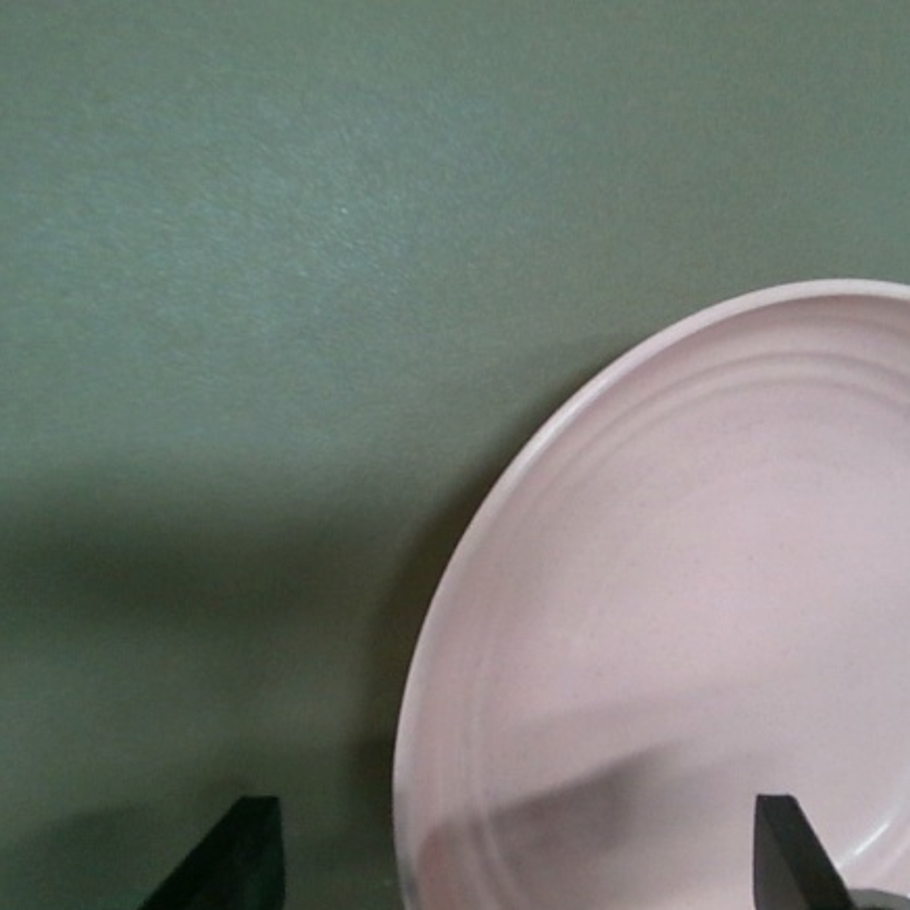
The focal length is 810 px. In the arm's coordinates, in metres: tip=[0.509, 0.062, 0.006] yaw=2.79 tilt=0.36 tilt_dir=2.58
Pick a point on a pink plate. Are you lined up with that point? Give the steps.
Pink plate: at (794, 623)
Spot straight below the gripper: (506, 790)
Offset right in the image ≈ 0.075 m
Offset up in the image ≈ 0.028 m
Image right, in the arm's axes = (cos(yaw), sin(yaw)) = (cos(2.79), sin(2.79)) = (-0.939, 0.344)
Image up, in the arm's axes = (-sin(yaw), cos(yaw)) = (-0.344, -0.939)
Move = offset right × image right + offset up × image up = 0.075 × (-0.939, 0.344) + 0.028 × (-0.344, -0.939) = (-0.080, 0.000) m
Goal = tip + move = (0.509, 0.062) + (-0.080, 0.000) = (0.429, 0.062) m
Length of the move = √((-0.080)² + 0.000²) = 0.080 m
Lined up (within 0.02 m)? 0.080 ≥ 0.02, so no
